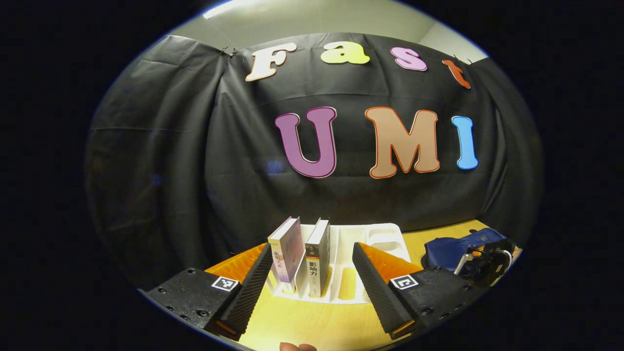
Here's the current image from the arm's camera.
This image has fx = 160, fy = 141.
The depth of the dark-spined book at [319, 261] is 28.3 centimeters.
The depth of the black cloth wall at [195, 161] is 51.9 centimeters.
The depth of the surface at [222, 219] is 61.5 centimeters.
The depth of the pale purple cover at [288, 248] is 35.6 centimeters.
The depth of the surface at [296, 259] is 40.5 centimeters.
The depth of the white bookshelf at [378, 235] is 39.9 centimeters.
